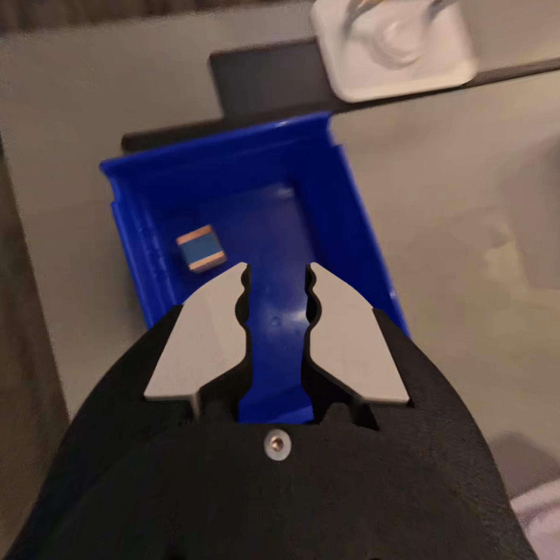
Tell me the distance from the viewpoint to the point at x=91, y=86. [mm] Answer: 302 mm
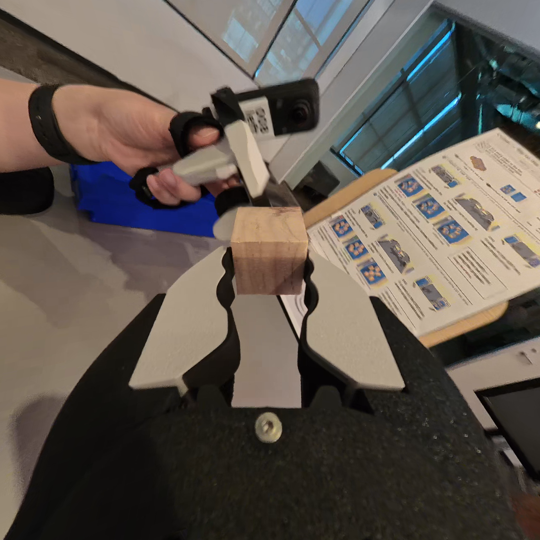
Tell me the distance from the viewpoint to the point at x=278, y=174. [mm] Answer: 3505 mm
